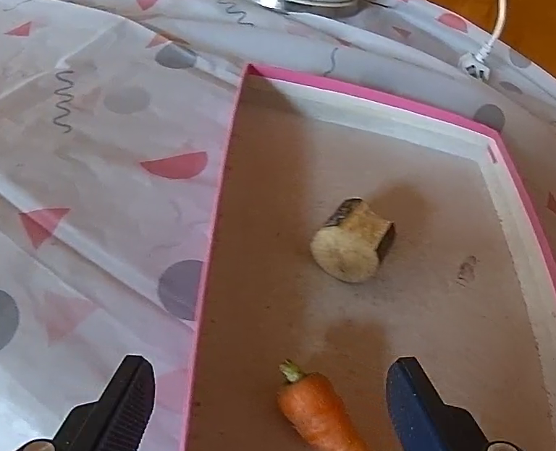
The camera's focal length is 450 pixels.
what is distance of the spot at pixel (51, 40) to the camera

I'd estimate 29.4 centimetres.

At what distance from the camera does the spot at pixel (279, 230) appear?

The camera is 21.9 centimetres from the spot at pixel (279, 230).

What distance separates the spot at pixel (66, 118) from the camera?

That's 24.2 centimetres.

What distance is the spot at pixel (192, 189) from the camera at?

I'd say 22.7 centimetres.

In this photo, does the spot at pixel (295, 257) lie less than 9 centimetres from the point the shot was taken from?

no

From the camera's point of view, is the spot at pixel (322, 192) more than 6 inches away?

yes

